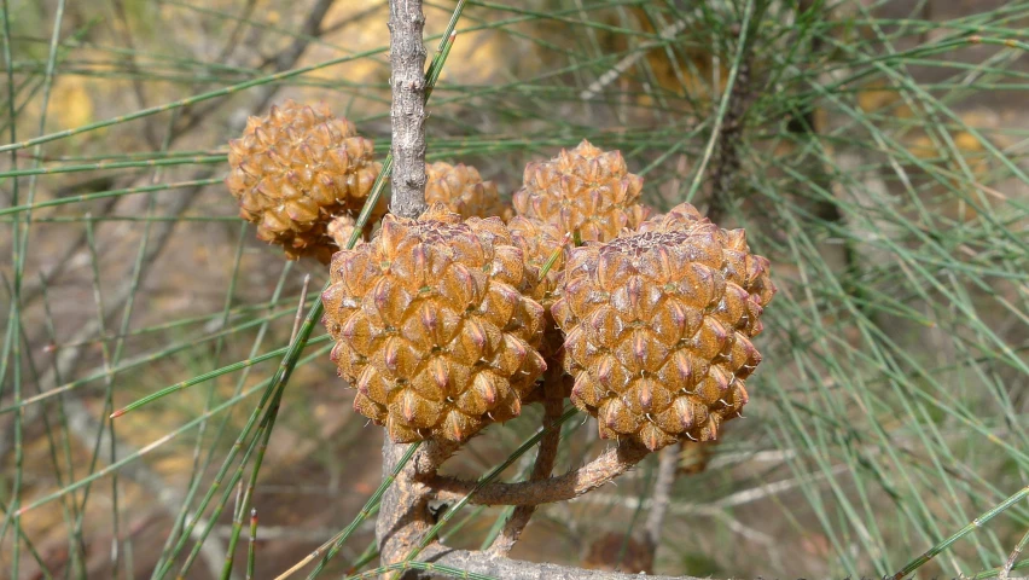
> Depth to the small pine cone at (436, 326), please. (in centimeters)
Estimated at 10.6 cm.
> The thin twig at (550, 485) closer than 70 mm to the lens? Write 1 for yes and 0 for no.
0
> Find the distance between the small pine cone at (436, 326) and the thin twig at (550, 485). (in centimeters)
About 2.7 cm, straight-line.
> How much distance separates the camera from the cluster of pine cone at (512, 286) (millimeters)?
Estimated at 109 mm.
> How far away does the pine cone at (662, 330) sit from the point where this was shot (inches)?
Maybe 4.2 in.
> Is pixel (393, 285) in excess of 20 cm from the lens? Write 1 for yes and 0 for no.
0
